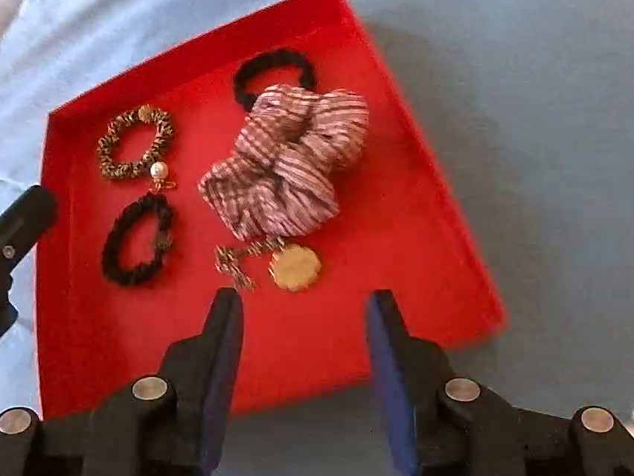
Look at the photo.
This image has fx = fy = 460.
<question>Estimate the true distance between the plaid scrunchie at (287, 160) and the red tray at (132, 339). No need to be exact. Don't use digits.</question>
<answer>One hundred thirty-six millimetres</answer>
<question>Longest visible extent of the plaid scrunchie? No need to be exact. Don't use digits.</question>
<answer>Ninety-eight millimetres</answer>
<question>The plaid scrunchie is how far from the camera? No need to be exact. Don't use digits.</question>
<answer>Two hundred twenty-seven millimetres</answer>
